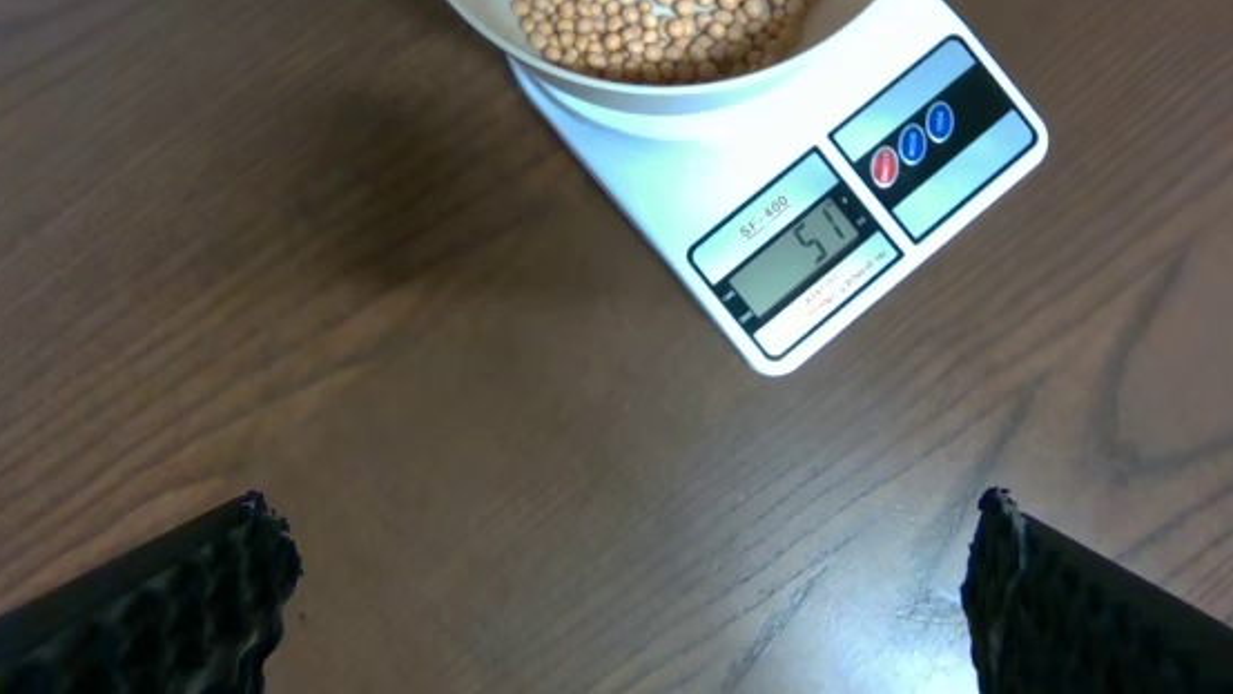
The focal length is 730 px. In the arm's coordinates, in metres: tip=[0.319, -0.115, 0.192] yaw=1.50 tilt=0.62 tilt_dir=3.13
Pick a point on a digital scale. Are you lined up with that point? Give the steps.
Digital scale: pixel (794, 193)
Going straight down, the gripper lands at: (654, 455)
Offset right in the picture ≈ 0.056 m
Offset up in the picture ≈ 0.102 m
Picture right, in the arm's axes = (cos(yaw), sin(yaw)) = (cos(1.50), sin(1.50)) = (0.071, 0.997)
Picture up, in the arm's axes = (-sin(yaw), cos(yaw)) = (-0.997, 0.071)
Move = offset right × picture right + offset up × picture up = 0.056 × (0.071, 0.997) + 0.102 × (-0.997, 0.071) = (-0.098, 0.063) m
Goal = tip + move = (0.319, -0.115) + (-0.098, 0.063) = (0.221, -0.052) m
Length of the move = √((-0.098)² + 0.063²) = 0.117 m
Lined up (within 0.02 m)? 0.117 ≥ 0.02, so no
